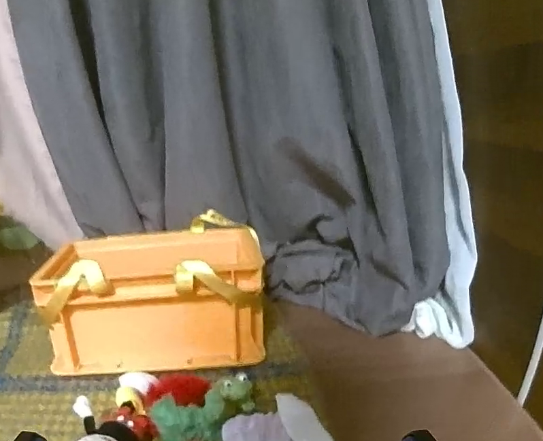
Input: Let me check the distance from the surface at (403, 364) to the surface at (253, 120). (Unit: centimetres)
Output: 43.6 centimeters.
Input: Judging from the image, how far is the surface at (107, 161) from the surface at (363, 100), in centimetres?
Output: 41.1 centimeters.
Input: depth check: the surface at (403, 364) vs the surface at (107, 161), which is farther
Output: The surface at (107, 161).
Input: Quick one: depth of the surface at (96, 85), in centimetres?
Output: 63.9 centimeters.
Input: what's the real distance the surface at (235, 422) to the surface at (453, 62)
(Unit: centimetres)
Output: 58.1 centimeters.
Input: How far is the surface at (253, 120) beyond the surface at (453, 62) as seen from the camera, in centimetres?
Output: 10.2 centimeters.
